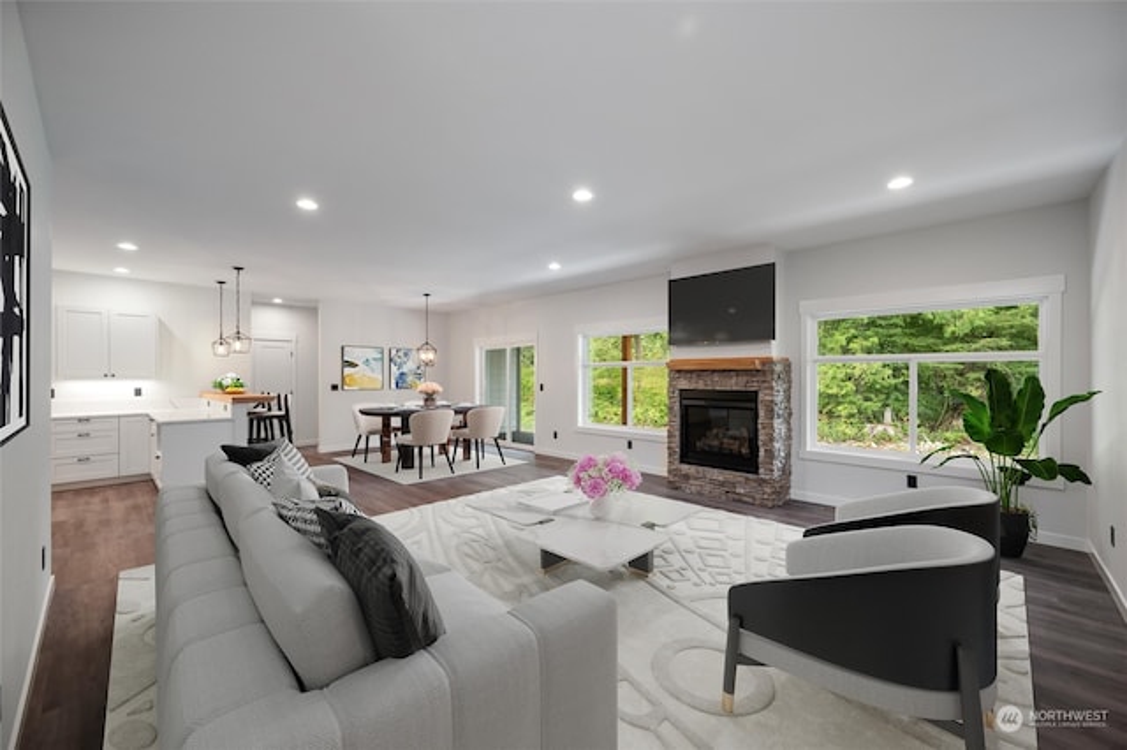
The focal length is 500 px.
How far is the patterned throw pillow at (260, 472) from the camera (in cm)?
256.4
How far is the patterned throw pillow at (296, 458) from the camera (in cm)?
276.8
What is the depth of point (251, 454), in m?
2.920
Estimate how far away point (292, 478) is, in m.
2.221
